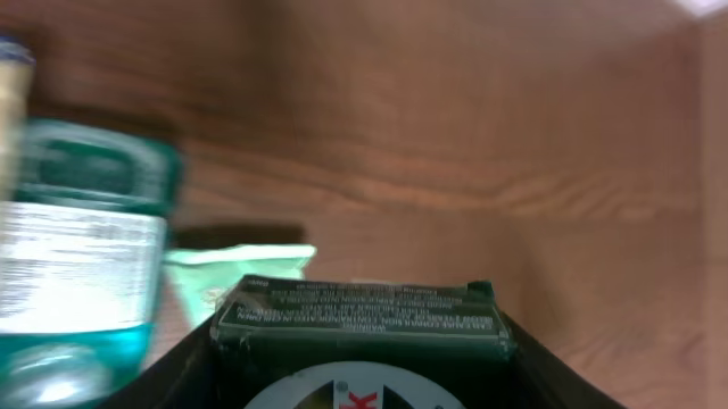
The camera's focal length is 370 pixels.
Going straight from the bottle near 80,261 to the box near 362,309 covers 17.1 cm.
The depth of pixel 319,227 is 27.0 cm.
Seen from the camera, the box near 362,309 lies at a depth of 7.5 cm.
The distance between the lens and the bottle near 80,261 is 17.6 cm.
